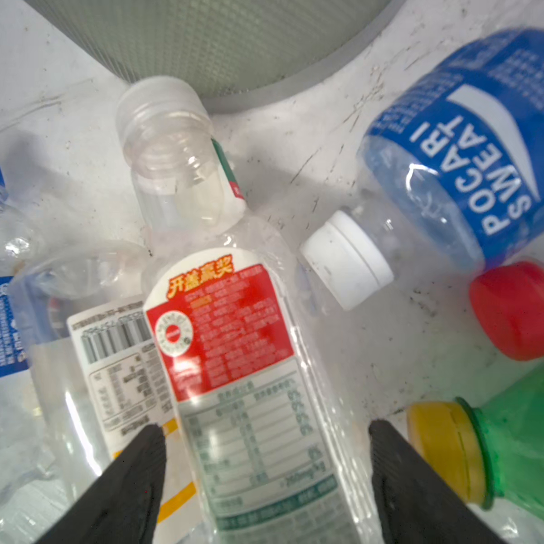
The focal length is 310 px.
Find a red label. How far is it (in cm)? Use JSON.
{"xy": [218, 325], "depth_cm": 9.2}
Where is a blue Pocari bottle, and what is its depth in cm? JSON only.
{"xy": [493, 148], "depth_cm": 8.2}
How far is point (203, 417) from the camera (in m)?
0.088
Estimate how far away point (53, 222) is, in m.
0.182
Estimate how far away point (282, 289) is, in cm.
9.7
